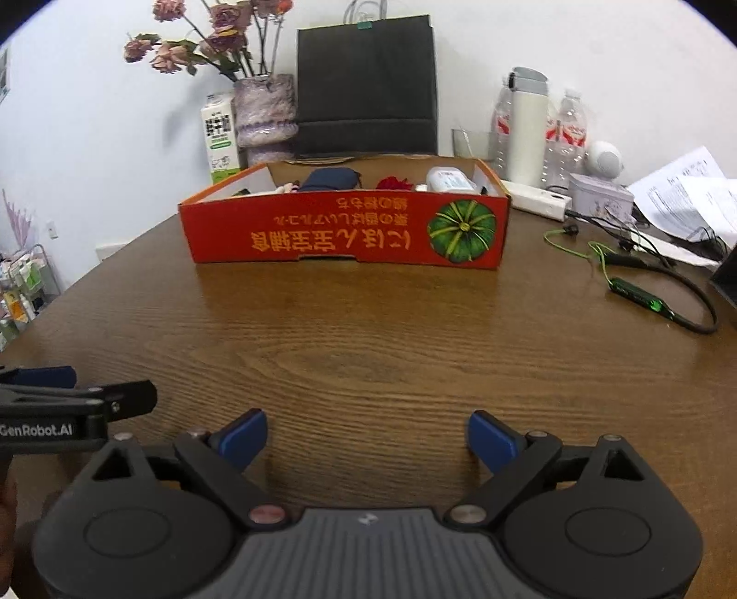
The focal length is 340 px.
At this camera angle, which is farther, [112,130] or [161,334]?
[112,130]

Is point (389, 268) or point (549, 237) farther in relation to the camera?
point (549, 237)

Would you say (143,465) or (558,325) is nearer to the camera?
(143,465)

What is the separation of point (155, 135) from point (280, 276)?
0.822m

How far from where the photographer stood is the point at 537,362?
0.198m

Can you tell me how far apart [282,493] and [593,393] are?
0.181 m

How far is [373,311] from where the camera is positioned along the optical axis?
248mm

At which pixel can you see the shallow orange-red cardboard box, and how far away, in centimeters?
(341, 230), 29.2 centimeters

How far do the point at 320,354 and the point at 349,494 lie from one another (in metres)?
0.097

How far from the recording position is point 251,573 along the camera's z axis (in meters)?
0.040

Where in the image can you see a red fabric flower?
(394, 184)

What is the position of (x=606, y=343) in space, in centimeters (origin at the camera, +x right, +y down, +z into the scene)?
(17.3, 0.8, 20.7)

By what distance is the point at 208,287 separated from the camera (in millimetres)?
297

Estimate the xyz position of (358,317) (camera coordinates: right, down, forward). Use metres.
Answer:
(-0.009, -0.011, 0.245)

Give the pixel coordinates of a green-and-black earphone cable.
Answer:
[641, 294]

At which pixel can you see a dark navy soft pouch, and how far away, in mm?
(334, 179), 402 mm

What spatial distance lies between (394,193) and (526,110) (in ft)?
1.182

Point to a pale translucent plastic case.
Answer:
[449, 180]

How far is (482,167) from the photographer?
379 mm

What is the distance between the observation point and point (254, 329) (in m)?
0.238

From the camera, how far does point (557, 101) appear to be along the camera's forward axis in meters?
0.484

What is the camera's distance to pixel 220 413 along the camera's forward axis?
0.581 ft
